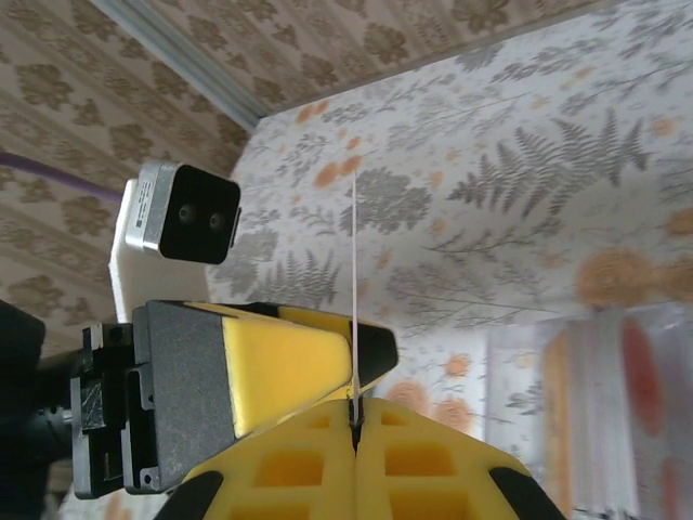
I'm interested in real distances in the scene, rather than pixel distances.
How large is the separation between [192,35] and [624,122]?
668mm

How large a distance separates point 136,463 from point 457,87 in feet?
1.50

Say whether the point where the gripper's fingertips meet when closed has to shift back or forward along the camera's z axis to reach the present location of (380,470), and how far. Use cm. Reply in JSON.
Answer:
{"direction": "back", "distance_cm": 3.1}

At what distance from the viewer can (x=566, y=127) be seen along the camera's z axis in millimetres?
349

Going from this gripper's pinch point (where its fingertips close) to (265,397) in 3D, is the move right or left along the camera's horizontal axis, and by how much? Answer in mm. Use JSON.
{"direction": "left", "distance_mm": 26}

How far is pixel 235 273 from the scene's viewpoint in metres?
0.59

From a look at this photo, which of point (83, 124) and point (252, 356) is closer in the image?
point (252, 356)

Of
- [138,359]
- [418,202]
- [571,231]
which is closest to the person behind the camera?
[138,359]

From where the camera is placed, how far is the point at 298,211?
0.56m

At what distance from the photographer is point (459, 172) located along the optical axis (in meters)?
0.40

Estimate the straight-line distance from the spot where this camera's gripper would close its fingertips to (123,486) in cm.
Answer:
9.8

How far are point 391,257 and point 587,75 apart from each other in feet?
0.76

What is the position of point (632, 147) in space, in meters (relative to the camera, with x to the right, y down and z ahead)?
(0.206, -0.081, 0.305)

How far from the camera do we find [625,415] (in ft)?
0.59

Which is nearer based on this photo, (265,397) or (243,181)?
(265,397)

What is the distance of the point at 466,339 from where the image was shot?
32.0 cm

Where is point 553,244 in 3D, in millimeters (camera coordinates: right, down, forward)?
(151, -11, 310)

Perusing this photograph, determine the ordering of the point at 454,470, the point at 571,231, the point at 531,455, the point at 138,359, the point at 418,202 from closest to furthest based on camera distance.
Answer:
the point at 454,470, the point at 138,359, the point at 531,455, the point at 571,231, the point at 418,202

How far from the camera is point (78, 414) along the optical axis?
145mm

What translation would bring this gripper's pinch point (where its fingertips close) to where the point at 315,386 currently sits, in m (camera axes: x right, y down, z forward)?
(-0.012, 0.004, 0.038)

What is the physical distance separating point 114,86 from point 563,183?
688 mm

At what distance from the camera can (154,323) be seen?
5.48 inches

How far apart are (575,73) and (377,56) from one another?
302 mm

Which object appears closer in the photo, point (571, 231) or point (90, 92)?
point (571, 231)

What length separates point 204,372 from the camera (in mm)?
128

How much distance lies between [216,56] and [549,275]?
0.68 m

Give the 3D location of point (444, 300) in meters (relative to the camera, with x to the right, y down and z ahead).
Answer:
(0.078, 0.034, 0.349)
